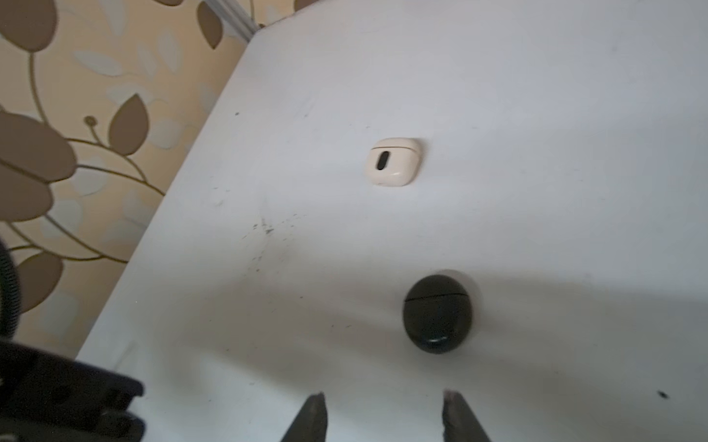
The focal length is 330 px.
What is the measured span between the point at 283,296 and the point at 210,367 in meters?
0.108

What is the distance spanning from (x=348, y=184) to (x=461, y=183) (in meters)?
0.126

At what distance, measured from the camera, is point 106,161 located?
0.631 metres

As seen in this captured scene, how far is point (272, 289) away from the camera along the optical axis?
35.0 cm

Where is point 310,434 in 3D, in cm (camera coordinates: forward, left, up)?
(7.6, 1.0, -4.6)

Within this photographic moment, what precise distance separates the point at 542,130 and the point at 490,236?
0.091 meters

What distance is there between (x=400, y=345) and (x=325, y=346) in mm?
71

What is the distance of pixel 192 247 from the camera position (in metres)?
0.490

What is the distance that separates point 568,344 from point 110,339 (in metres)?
0.584

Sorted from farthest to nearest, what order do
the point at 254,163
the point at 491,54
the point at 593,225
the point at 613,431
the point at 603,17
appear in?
the point at 254,163, the point at 491,54, the point at 603,17, the point at 593,225, the point at 613,431

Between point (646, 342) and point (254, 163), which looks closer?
point (646, 342)

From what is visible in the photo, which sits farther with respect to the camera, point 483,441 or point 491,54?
point 491,54

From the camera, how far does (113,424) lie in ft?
0.468

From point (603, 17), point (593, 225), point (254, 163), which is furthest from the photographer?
point (254, 163)

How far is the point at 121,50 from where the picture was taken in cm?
64.2

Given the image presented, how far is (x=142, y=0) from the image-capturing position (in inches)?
26.02

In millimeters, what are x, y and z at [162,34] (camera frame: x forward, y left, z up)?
(689, 373, 344)

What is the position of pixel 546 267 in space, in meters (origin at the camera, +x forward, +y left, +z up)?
(0.203, -0.126, -0.029)

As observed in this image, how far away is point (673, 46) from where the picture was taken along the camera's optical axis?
8.42 inches

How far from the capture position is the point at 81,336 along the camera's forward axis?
0.614 meters

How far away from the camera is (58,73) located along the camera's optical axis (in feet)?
1.900

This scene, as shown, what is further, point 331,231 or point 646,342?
point 331,231
